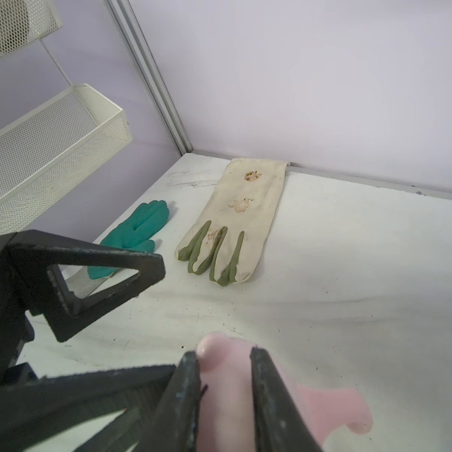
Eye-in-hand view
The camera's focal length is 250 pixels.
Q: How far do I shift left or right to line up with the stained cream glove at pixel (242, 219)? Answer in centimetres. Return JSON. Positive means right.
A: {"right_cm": 2.7}
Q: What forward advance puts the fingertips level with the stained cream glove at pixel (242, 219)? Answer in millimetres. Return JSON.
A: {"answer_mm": 303}
